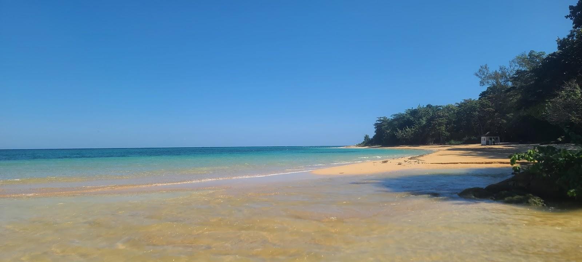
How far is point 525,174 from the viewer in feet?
20.1

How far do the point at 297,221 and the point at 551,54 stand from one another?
33180 mm

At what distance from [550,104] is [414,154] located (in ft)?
41.1

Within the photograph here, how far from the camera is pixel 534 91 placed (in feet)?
88.5

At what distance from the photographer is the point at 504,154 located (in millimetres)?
22266

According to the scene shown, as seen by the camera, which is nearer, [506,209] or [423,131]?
[506,209]

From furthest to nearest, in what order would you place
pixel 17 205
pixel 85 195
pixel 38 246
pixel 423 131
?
pixel 423 131
pixel 85 195
pixel 17 205
pixel 38 246

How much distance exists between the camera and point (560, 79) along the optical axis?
81.3 ft

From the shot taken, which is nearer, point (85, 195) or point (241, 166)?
point (85, 195)

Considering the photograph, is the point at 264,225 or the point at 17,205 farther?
the point at 17,205

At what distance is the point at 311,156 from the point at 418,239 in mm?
33204

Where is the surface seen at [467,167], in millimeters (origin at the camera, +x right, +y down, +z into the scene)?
(8746, 1832, 14016)

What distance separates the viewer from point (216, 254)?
3.35 meters

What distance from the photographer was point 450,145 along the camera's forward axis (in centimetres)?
5119

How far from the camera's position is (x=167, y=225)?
15.6 feet

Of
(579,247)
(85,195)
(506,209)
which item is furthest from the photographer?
(85,195)

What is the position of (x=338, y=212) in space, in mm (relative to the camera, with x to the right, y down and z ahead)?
(893, 1542, 5355)

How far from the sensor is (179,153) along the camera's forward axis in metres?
56.0

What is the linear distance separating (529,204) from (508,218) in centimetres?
143

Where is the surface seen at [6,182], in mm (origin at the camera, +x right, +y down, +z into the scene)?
(-12424, 2234, 12344)

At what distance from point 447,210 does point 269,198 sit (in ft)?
12.7

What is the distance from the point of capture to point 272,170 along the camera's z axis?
16359mm

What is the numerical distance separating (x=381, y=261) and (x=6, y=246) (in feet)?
16.0
